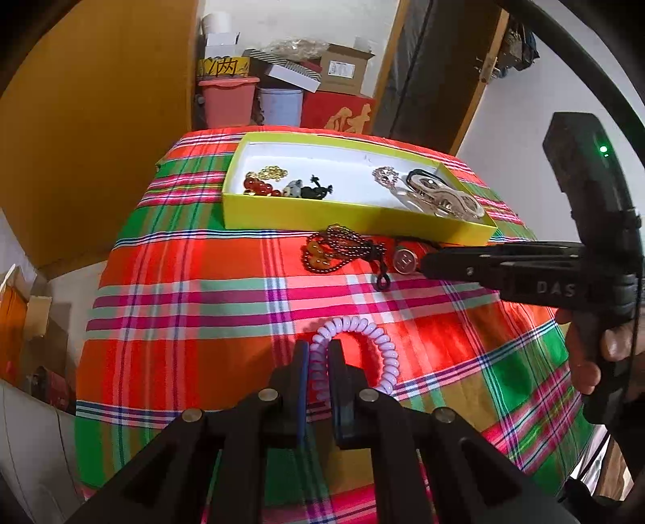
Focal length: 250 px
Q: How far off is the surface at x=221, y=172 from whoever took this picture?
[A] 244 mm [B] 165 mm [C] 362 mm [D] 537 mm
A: [A]
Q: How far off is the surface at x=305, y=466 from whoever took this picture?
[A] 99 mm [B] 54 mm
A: [A]
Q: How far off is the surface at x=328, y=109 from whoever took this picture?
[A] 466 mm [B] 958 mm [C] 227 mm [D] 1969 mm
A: [B]
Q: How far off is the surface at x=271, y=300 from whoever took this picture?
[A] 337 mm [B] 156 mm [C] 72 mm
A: [B]
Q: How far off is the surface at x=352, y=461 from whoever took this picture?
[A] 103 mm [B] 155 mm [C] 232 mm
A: [A]
